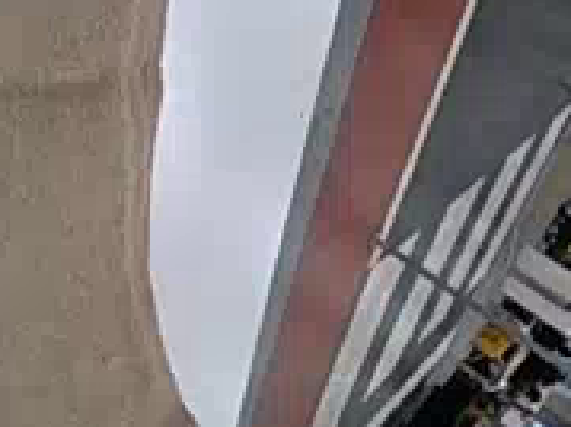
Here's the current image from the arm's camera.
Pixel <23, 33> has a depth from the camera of 29.3 centimeters.
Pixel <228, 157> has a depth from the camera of 49.7 centimeters.
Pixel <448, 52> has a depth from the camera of 315.6 centimeters.
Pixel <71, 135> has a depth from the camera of 34.4 centimeters.
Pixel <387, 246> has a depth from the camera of 395.6 centimeters.
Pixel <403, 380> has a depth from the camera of 651.9 centimeters.
